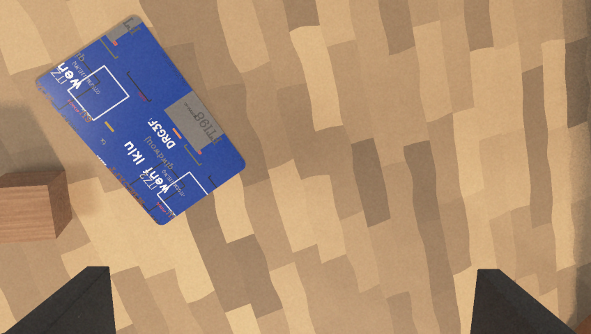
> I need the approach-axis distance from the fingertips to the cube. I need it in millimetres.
59 mm.
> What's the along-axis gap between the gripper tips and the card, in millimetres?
90 mm.
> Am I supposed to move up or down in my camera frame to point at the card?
Up.
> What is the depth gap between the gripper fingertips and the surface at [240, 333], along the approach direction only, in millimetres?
106 mm.
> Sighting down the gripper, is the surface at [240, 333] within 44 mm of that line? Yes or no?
No.
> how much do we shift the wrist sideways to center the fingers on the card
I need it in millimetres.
71 mm to the left.
